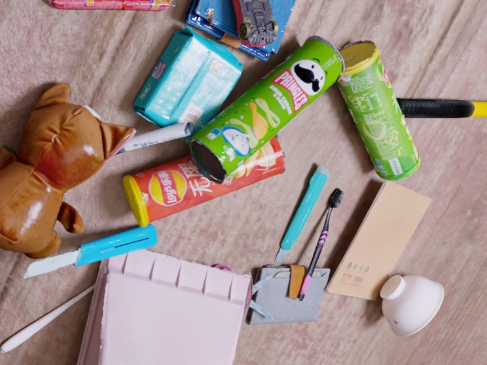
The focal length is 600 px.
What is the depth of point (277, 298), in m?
0.950
